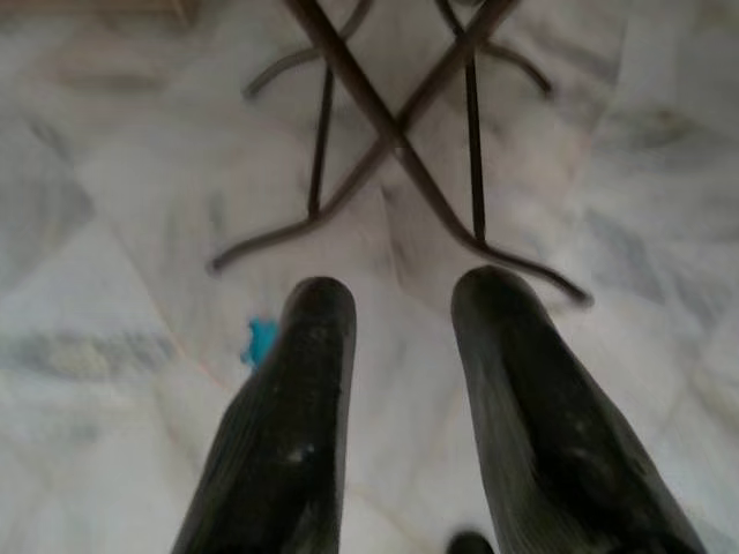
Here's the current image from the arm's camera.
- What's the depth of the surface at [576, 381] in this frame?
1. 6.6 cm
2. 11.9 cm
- 1
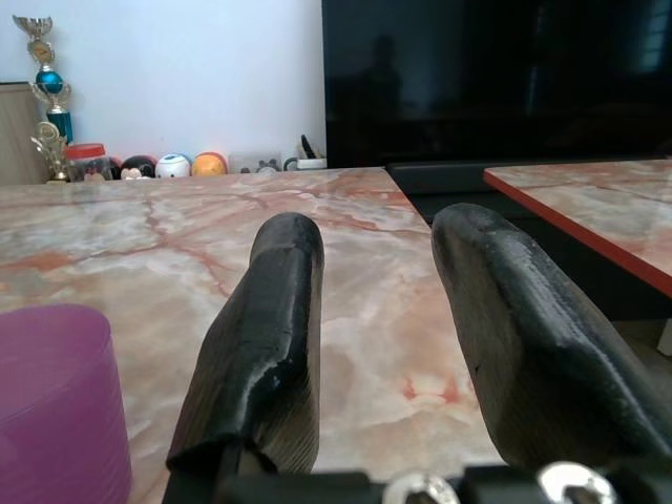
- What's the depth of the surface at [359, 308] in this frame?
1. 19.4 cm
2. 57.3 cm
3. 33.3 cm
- 3
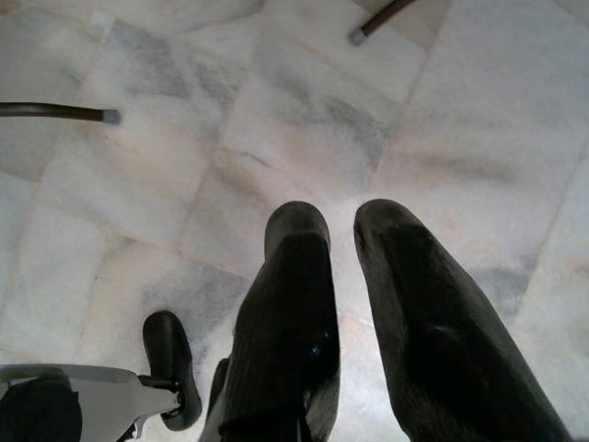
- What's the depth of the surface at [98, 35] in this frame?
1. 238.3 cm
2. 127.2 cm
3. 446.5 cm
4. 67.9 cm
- 4
